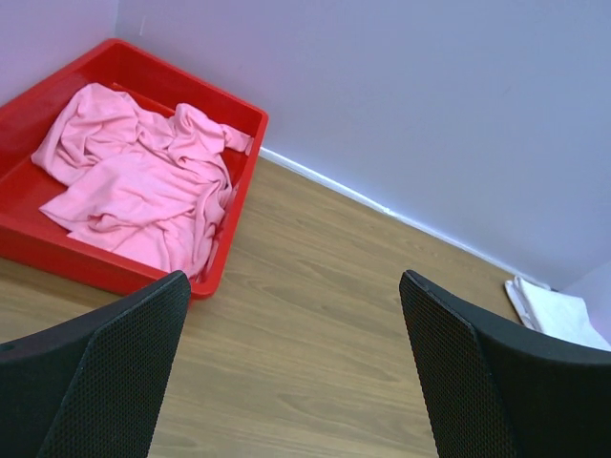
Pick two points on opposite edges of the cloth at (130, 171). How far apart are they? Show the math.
Physical span ≈ 24.8 cm
Edges: (44, 141), (224, 204)
Span in the image = sqrt((224 - 44)^2 + (204 - 141)^2) = 191 px
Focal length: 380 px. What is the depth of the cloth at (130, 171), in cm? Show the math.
Distance from the camera = focal length * physical span / span in the image = 380 * 24.8 / 191 = 49.3 cm
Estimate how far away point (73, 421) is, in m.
0.08
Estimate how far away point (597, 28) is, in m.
0.60
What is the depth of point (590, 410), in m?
0.05
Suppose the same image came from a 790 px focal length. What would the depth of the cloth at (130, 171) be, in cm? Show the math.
Distance from the camera = focal length * physical span / span in the image = 790 * 24.8 / 191 = 102.6 cm
